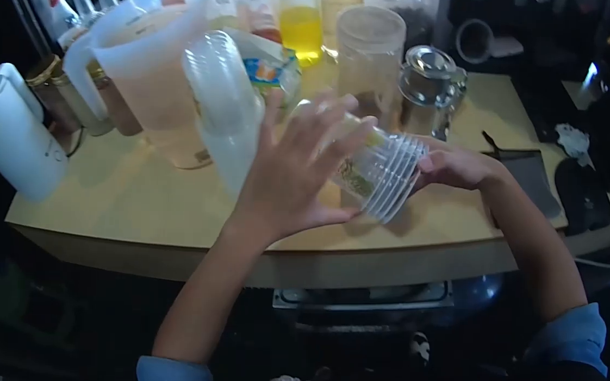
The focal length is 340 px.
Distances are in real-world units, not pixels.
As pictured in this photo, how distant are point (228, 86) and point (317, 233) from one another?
234mm

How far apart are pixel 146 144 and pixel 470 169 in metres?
0.54

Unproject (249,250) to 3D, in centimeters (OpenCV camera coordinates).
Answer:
(-5.2, 5.7, 30.8)

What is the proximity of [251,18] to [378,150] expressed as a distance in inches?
19.15

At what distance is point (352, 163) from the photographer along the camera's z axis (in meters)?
0.31

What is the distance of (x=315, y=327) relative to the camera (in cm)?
124.6

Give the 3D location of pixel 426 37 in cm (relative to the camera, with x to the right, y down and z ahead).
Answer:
(24.2, -29.2, 57.4)

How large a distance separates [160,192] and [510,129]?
625mm

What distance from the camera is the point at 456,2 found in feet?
1.69

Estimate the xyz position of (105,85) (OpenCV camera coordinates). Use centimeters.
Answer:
(-33.8, -16.8, 47.1)

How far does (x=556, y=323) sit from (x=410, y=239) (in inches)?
9.49

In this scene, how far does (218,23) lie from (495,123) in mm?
575

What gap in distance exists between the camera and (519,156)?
1.590 ft

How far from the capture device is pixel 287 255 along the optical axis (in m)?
0.49

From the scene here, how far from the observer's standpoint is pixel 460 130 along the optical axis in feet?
1.80

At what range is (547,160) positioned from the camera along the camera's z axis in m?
0.48

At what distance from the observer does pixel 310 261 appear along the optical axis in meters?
0.52

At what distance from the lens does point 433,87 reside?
464 mm
